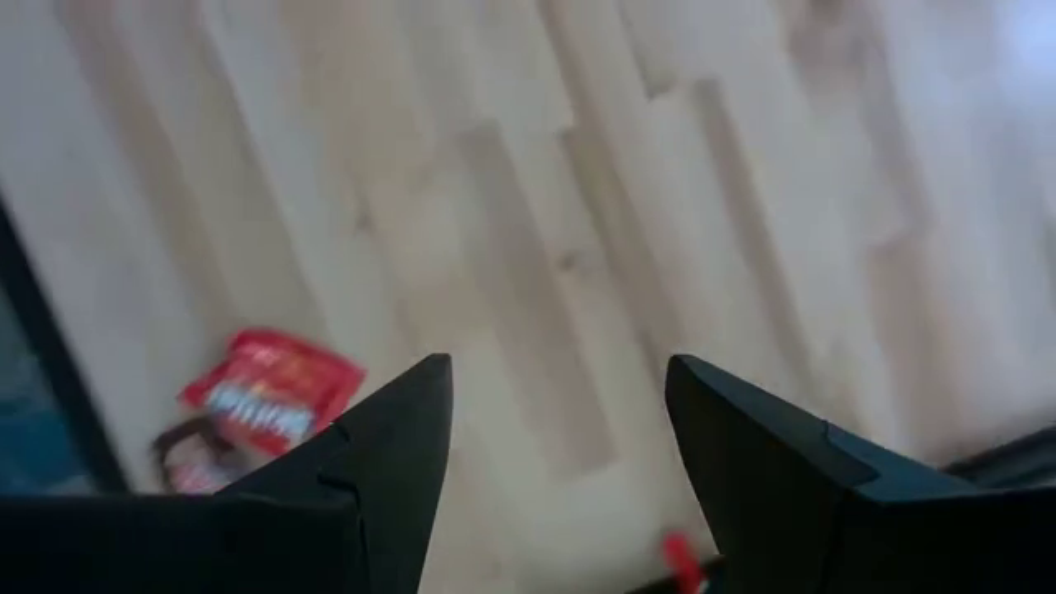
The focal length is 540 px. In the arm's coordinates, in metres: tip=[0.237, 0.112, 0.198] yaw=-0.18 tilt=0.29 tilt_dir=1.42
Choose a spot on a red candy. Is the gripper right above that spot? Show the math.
Red candy: at (271, 393)
Where the gripper would land: (546, 302)
Offset right in the image ≈ -0.154 m
Offset up in the image ≈ -0.049 m
Image right, in the arm's axes = (cos(yaw), sin(yaw)) = (cos(-0.18), sin(-0.18)) = (0.984, -0.179)
Image up, in the arm's axes = (-sin(yaw), cos(yaw)) = (0.179, 0.984)
Move = offset right · image right + offset up · image up = -0.154 · (0.984, -0.179) + (-0.049) · (0.179, 0.984) = (-0.160, -0.021) m
Goal = tip + move = (0.237, 0.112) + (-0.160, -0.021) = (0.077, 0.091) m
Distance to move = √((-0.160)² + (-0.021)²) = 0.161 m
Lined up (within 0.02 m)? 0.161 ≥ 0.02, so no
